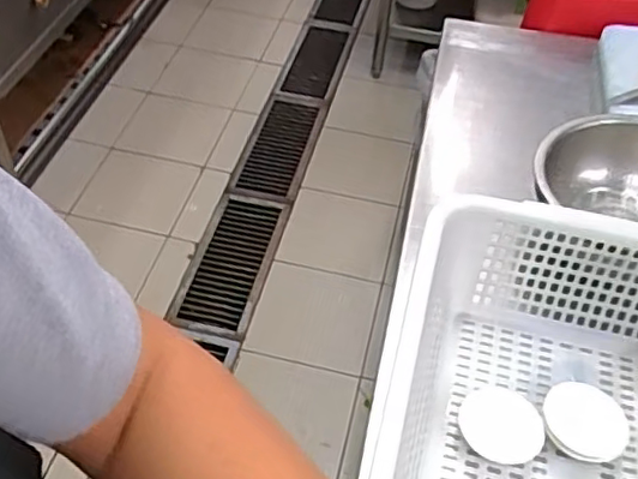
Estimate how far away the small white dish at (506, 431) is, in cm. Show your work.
Edges: (457, 425), (544, 425)
Actual size ≈ 7.8 cm
Apparent size = 544 − 457 = 87 px
Focal length ≈ 700 px
Depth = focal length × actual size ÷ apparent size = 700 × 7.8 ÷ 87 = 62.8 cm
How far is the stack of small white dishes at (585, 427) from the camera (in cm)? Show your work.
Edges: (543, 421), (628, 421)
Actual size ≈ 7.6 cm
Apparent size = 628 − 543 = 85 px
Depth = focal length × actual size ÷ apparent size = 700 × 7.6 ÷ 85 = 62.6 cm
